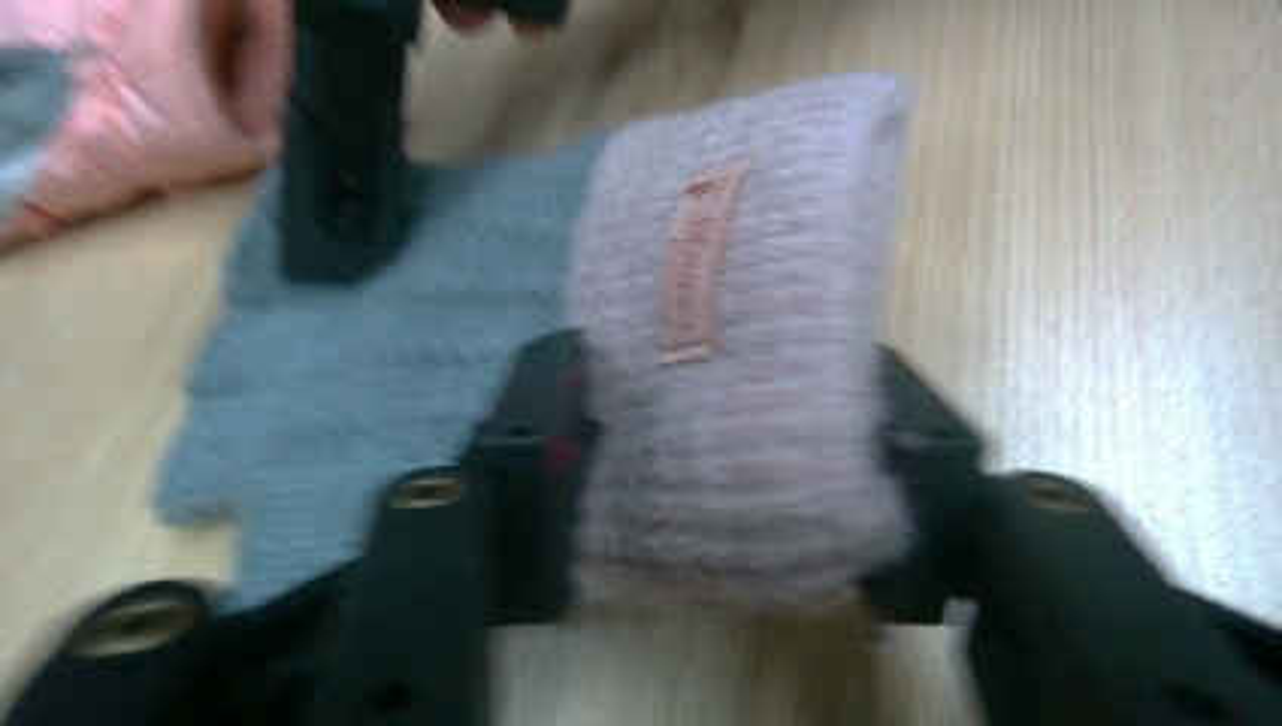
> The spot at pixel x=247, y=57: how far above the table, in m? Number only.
0.028
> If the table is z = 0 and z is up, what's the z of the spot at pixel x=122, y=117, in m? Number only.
0.035
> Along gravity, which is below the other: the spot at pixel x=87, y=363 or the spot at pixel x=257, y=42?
spot at pixel x=87, y=363
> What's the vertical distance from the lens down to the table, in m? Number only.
0.113
